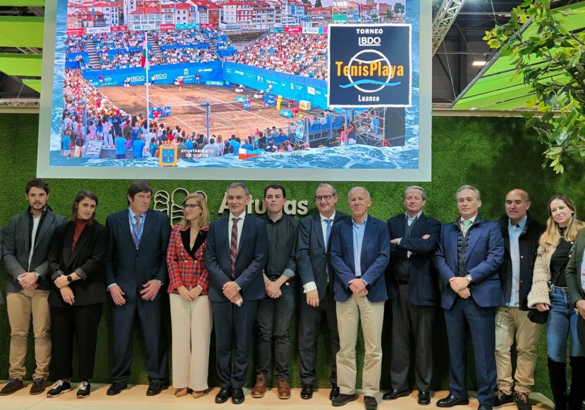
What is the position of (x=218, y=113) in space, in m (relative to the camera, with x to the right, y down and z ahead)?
(-0.66, -0.81, 4.73)

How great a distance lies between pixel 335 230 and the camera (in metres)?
4.23

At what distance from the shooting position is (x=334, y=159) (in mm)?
4664

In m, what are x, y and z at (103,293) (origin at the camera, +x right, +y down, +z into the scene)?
(-1.52, 0.70, 4.26)

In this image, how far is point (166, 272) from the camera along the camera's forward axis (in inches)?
173

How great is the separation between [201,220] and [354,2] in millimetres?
2351

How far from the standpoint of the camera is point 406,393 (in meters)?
4.38

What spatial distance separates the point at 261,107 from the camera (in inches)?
186

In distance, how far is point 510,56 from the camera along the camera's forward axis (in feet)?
12.2

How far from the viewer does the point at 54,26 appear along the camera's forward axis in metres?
4.89

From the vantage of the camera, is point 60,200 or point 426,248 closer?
point 426,248

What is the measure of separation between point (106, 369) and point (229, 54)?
302 centimetres

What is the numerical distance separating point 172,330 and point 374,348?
162 cm

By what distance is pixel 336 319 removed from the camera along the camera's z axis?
169 inches

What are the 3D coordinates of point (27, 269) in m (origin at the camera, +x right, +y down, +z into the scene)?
(-2.15, 0.52, 4.32)

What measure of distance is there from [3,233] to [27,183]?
0.61 metres

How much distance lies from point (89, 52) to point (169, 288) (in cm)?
230

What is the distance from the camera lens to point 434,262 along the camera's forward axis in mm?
4234

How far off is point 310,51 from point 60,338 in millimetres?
3184
